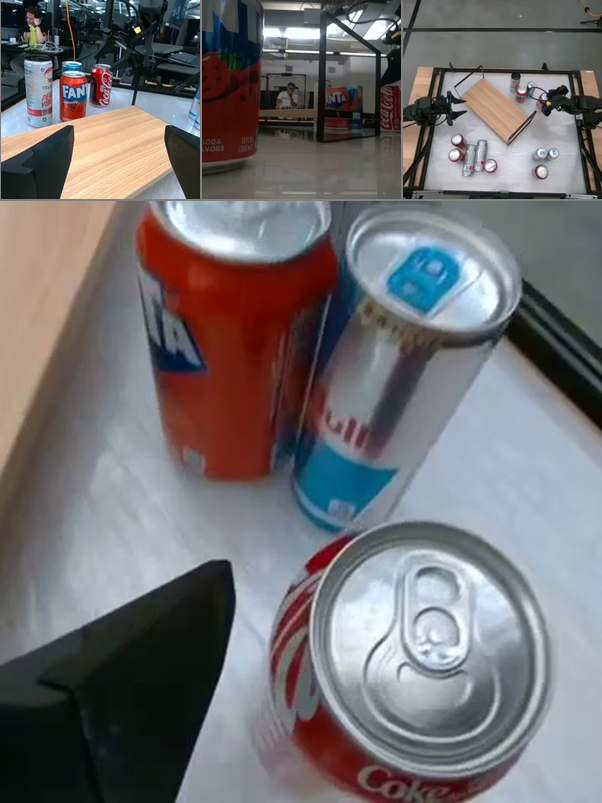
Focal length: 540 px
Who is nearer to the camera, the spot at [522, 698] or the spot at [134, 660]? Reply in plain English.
Of the two, the spot at [522, 698] and the spot at [134, 660], the one nearest the camera is the spot at [134, 660].
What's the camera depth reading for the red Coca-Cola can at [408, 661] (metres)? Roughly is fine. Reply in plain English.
The red Coca-Cola can at [408, 661] appears at a camera distance of 0.11 m.
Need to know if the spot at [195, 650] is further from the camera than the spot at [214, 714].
no
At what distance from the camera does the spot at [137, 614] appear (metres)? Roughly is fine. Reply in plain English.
In this image, the depth of the spot at [137, 614] is roughly 0.08 m.
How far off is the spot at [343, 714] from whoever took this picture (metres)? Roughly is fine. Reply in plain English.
The range from the camera to the spot at [343, 714] is 0.11 m.
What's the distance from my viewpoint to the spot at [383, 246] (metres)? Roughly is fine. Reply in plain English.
The camera is separated from the spot at [383, 246] by 0.15 m.
